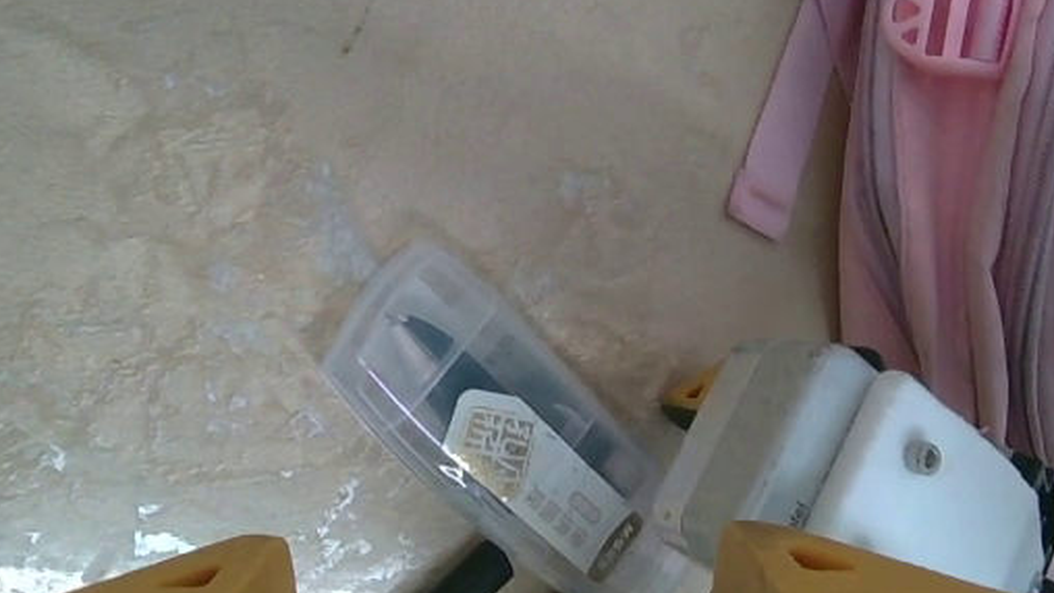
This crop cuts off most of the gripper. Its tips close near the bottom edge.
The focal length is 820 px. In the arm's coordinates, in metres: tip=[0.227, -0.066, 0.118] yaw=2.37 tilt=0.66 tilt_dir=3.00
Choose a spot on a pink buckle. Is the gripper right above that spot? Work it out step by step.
Pink buckle: pixel (951, 13)
Where the gripper would land: (255, 389)
Gap right in the picture ≈ 0.189 m
Gap up in the picture ≈ 0.096 m
Picture right, in the arm's axes = (cos(yaw), sin(yaw)) = (cos(2.37), sin(2.37)) = (-0.717, 0.697)
Picture up, in the arm's axes = (-sin(yaw), cos(yaw)) = (-0.697, -0.717)
Move = gap right * picture right + gap up * picture up = 0.189 * (-0.717, 0.697) + 0.096 * (-0.697, -0.717) = (-0.202, 0.063) m
New position = tip + move = (0.227, -0.066) + (-0.202, 0.063) = (0.025, -0.003) m
Length of the move = sqrt((-0.202)^2 + 0.063^2) = 0.212 m
Lined up (within 0.02 m)? 0.212 >= 0.02, so no
